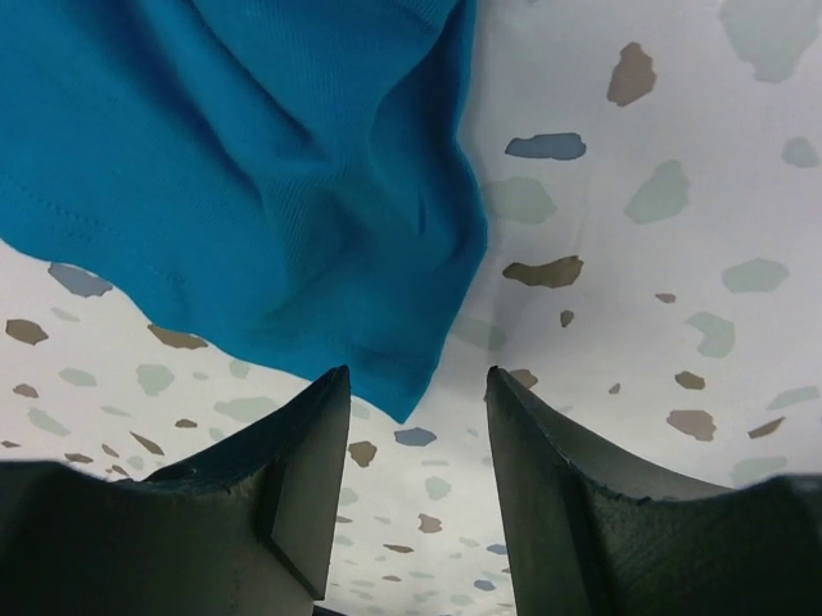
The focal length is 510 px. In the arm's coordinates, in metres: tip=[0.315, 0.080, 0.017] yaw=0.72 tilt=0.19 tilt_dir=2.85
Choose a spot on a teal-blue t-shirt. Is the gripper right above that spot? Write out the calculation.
Teal-blue t-shirt: at (163, 96)
Spot straight below the gripper: (418, 364)
Offset right in the picture ≈ -0.050 m
Offset up in the picture ≈ 0.080 m
Picture right, in the arm's axes = (cos(yaw), sin(yaw)) = (cos(0.72), sin(0.72)) = (0.752, 0.659)
Picture up, in the arm's axes = (-sin(yaw), cos(yaw)) = (-0.659, 0.752)
Move = offset right × picture right + offset up × picture up = -0.050 × (0.752, 0.659) + 0.080 × (-0.659, 0.752) = (-0.090, 0.027) m
Goal = tip + move = (0.315, 0.080) + (-0.090, 0.027) = (0.225, 0.107) m
Distance to move = √((-0.090)² + 0.027²) = 0.094 m
Lined up (within 0.02 m)? 0.094 ≥ 0.02, so no
